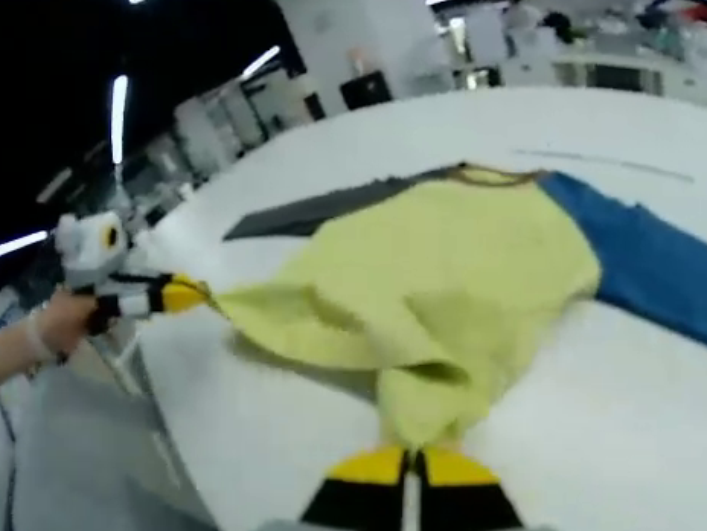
In three-dimensional space, how far apart are the spot at (288, 507) and the spot at (633, 167)?
[A] 0.29 metres [B] 0.53 metres
=> [B] 0.53 metres
When you look at this picture and think about how far things are from the camera, which would you say is nearer, the spot at (633, 167) or the spot at (505, 34)?
[A] the spot at (633, 167) [B] the spot at (505, 34)
=> [A] the spot at (633, 167)
What's the depth to the spot at (331, 69)?
[A] 1.33 metres [B] 0.65 metres [C] 2.71 metres
=> [C] 2.71 metres
